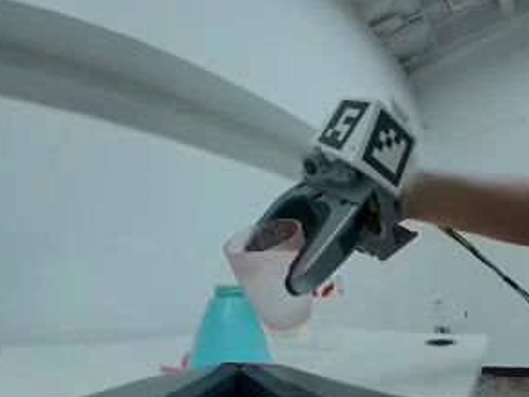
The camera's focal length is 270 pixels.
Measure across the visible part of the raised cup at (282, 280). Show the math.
Real span ≈ 11.4 cm
Edges: (255, 225), (303, 322)
Span in pixels = sqrt((303 - 255)^2 + (322 - 225)^2) = 108 px
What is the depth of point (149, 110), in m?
0.793
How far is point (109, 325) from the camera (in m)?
0.627
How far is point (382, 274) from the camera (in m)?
1.609
